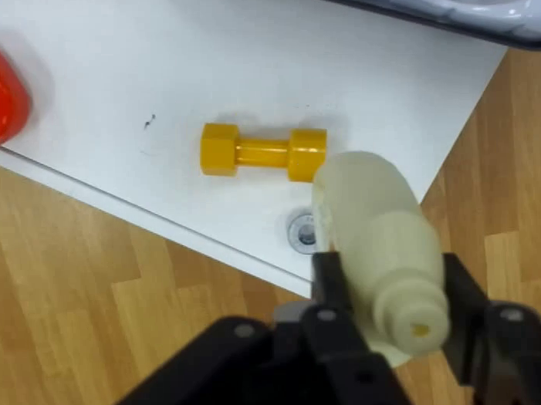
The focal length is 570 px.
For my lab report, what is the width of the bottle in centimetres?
2.8

